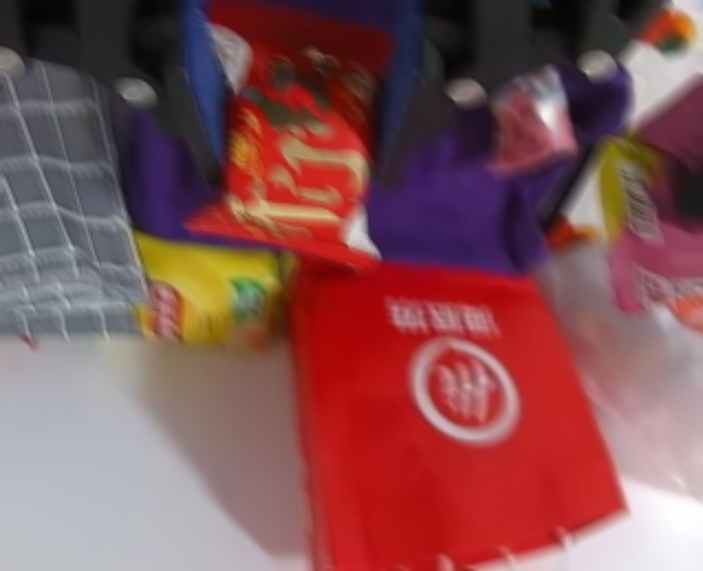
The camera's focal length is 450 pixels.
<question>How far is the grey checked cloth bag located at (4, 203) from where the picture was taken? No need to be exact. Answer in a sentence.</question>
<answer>The grey checked cloth bag located at (4, 203) lies at roughly 11 in from the camera.</answer>
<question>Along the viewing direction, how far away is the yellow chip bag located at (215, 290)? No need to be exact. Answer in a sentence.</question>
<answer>The depth at the yellow chip bag located at (215, 290) is 14 in.</answer>
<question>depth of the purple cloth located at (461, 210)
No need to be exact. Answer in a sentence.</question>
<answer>Measured from the camera, the purple cloth located at (461, 210) is 15 in away.</answer>
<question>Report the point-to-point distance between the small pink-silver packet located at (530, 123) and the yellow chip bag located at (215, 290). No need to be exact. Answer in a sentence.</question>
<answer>The small pink-silver packet located at (530, 123) and the yellow chip bag located at (215, 290) are 11 in apart.</answer>
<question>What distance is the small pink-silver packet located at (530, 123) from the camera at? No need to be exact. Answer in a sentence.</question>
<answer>From where the picture was taken, the small pink-silver packet located at (530, 123) is about 10 in away.</answer>
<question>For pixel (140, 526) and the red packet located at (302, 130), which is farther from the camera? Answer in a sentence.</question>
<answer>Ranking pixel (140, 526) and the red packet located at (302, 130) by depth, the farther comes out as pixel (140, 526).</answer>
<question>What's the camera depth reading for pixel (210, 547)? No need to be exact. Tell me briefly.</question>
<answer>The z-distance from the camera to pixel (210, 547) is 12 in.</answer>
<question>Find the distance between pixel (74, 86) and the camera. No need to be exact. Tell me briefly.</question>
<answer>Pixel (74, 86) is at a depth of 8 in.</answer>
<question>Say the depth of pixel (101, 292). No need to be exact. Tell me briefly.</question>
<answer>The camera sees pixel (101, 292) at a depth of 13 in.</answer>
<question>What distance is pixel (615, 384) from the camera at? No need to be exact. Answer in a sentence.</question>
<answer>Relative to the camera, pixel (615, 384) sits at a depth of 14 in.</answer>
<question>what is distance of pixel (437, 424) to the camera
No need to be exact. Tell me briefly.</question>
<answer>The range from the camera to pixel (437, 424) is 11 in.</answer>
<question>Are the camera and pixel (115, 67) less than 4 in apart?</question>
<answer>Yep</answer>
